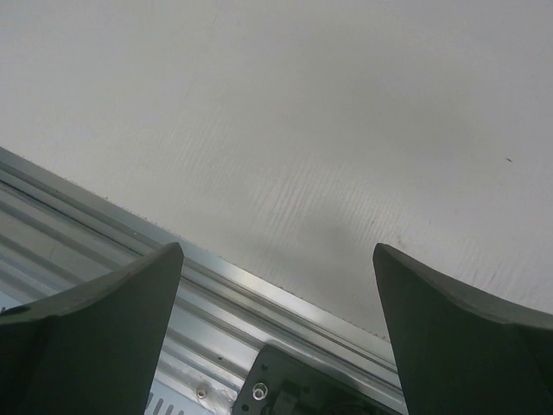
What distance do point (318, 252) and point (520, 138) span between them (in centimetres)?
19.1

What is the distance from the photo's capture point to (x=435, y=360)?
9.1cm

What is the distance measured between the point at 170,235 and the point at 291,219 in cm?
11.3

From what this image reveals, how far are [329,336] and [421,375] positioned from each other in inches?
7.95

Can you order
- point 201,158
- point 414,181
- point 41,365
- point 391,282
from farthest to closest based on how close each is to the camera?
point 201,158 → point 414,181 → point 391,282 → point 41,365

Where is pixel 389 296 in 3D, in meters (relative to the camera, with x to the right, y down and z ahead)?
(0.042, 0.032, 0.128)

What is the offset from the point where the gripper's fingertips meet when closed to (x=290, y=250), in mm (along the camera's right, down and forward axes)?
(13, 16, 146)

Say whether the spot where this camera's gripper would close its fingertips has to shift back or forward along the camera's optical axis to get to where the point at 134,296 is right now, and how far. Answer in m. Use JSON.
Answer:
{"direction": "back", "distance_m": 0.047}

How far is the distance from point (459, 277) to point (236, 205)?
198 mm

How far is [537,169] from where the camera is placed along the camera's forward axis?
27.2cm

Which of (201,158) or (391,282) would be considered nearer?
(391,282)

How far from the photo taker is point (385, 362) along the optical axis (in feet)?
0.94

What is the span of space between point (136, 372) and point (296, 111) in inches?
9.63

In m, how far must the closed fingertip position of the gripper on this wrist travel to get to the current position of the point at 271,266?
0.15

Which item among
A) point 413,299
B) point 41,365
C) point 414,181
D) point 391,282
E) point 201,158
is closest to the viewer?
point 41,365

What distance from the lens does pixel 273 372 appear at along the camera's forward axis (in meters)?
0.29

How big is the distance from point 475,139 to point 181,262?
0.845 feet

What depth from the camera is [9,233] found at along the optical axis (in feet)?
1.09

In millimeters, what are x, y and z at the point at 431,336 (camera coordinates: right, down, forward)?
(43, 35, 93)

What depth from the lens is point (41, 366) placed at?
0.06 metres

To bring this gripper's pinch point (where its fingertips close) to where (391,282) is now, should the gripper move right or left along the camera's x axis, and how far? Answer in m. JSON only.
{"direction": "right", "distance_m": 0.044}

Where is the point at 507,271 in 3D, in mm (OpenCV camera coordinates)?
(188, 48, 272)

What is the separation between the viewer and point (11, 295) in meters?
0.33

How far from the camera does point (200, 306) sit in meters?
0.31

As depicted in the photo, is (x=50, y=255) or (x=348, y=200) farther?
(x=50, y=255)

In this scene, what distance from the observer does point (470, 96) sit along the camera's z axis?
28.0 centimetres

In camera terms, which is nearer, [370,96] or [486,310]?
[486,310]
